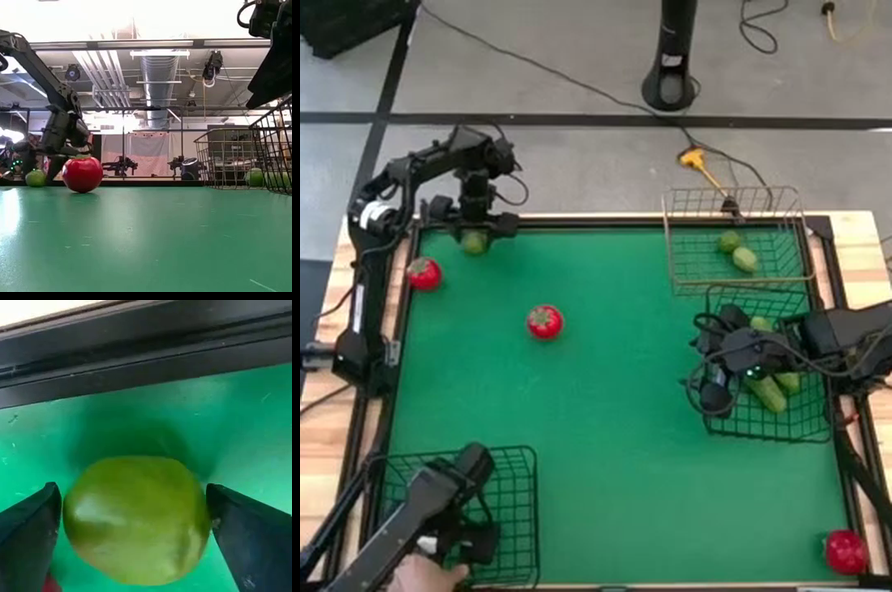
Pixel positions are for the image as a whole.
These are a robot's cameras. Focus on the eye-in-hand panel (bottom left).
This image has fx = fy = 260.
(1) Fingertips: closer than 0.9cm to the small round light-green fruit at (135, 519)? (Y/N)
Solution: N
